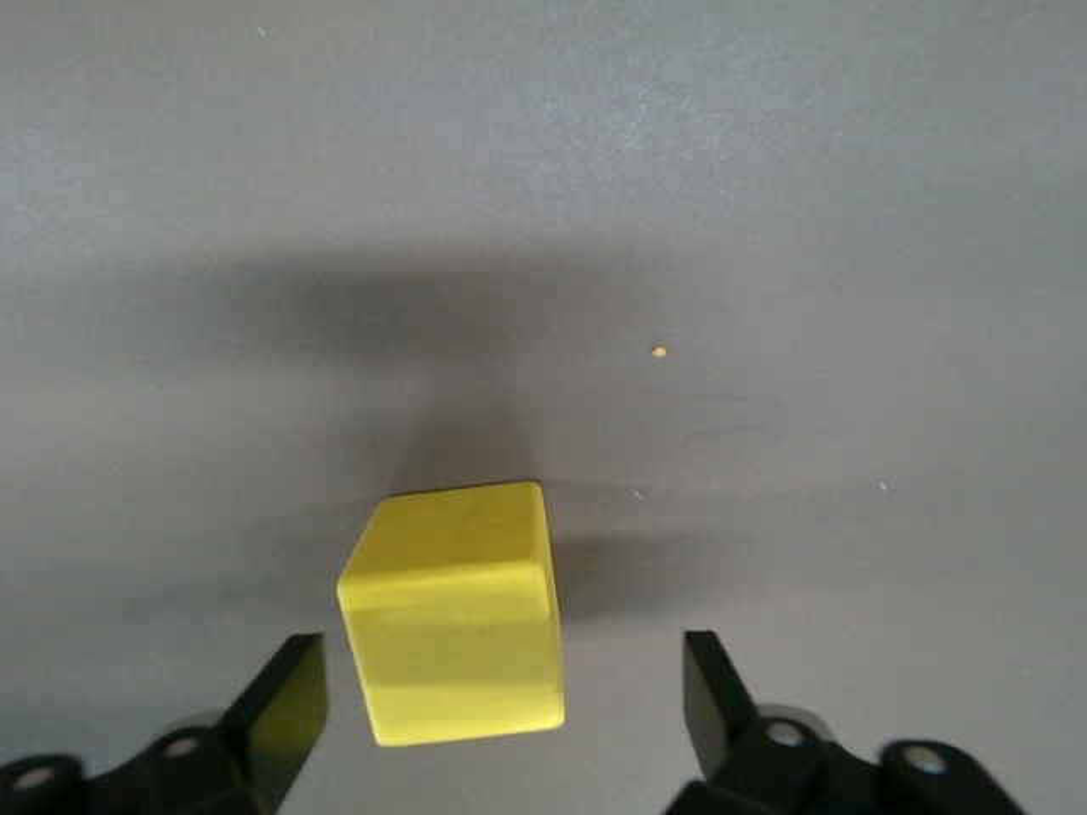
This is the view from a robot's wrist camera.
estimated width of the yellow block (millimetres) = 50
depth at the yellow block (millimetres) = 152
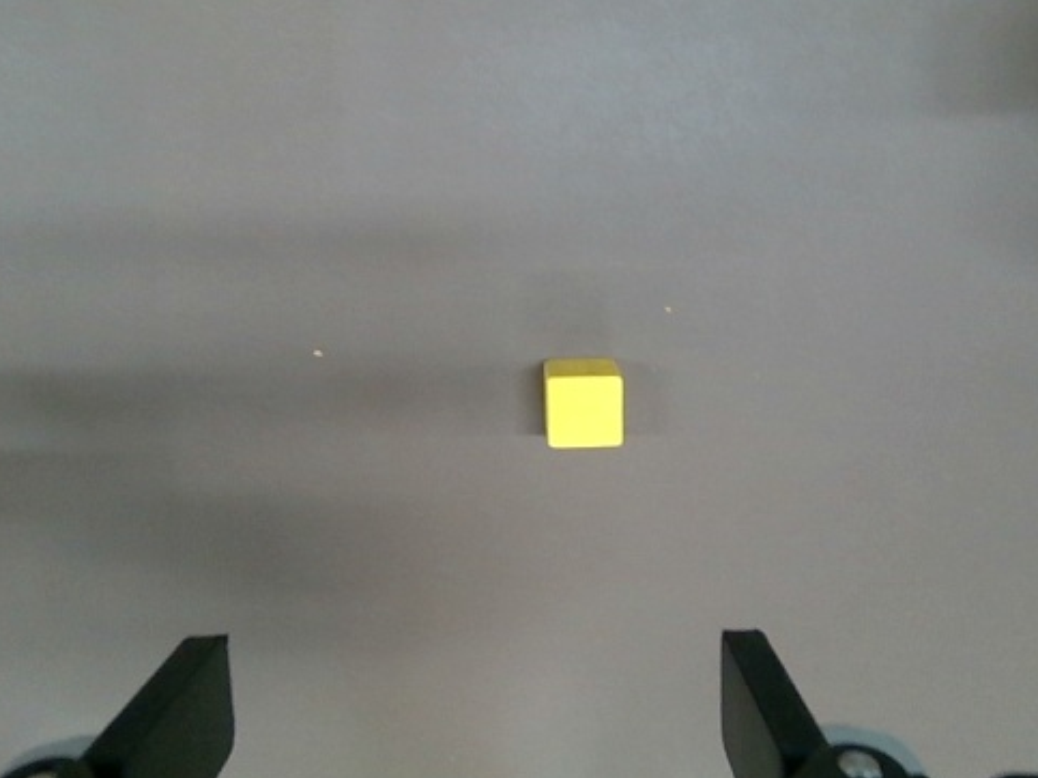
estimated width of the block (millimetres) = 54
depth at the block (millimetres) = 547
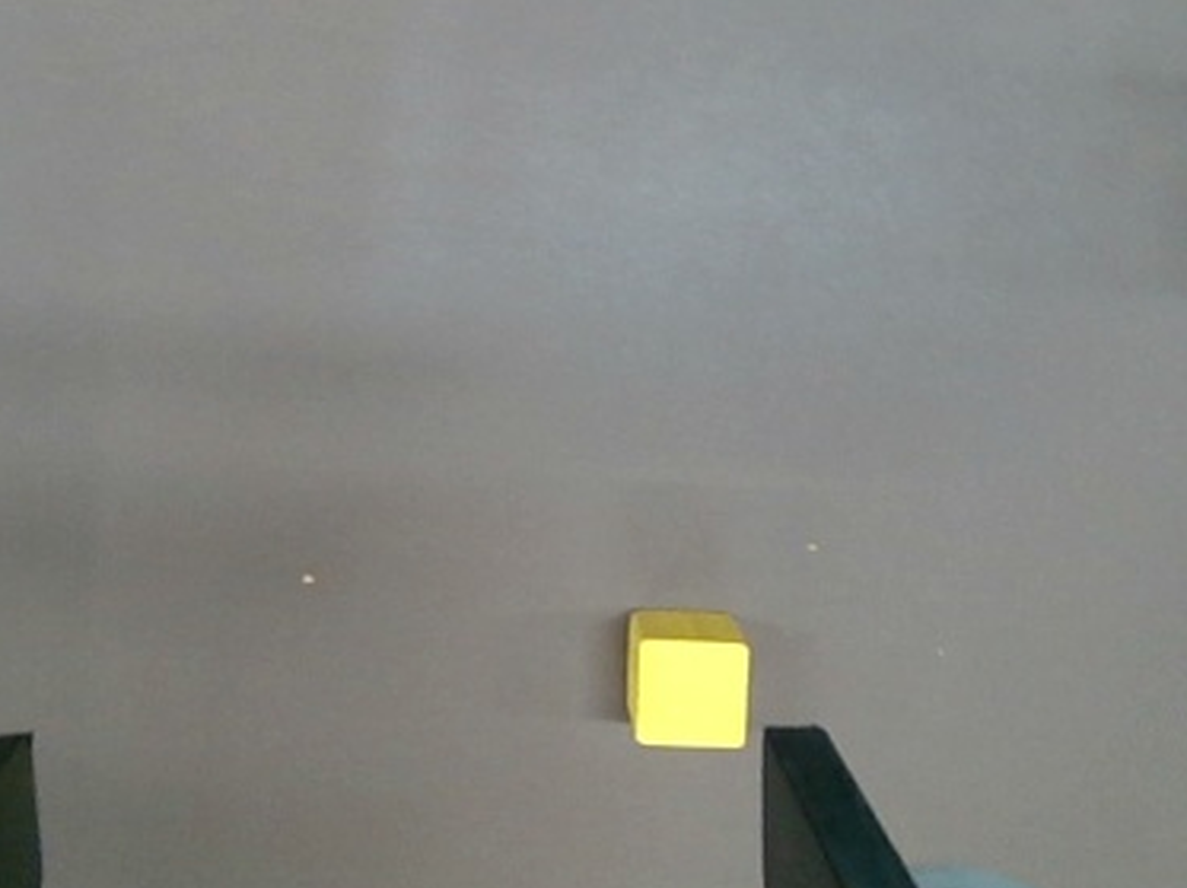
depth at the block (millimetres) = 557
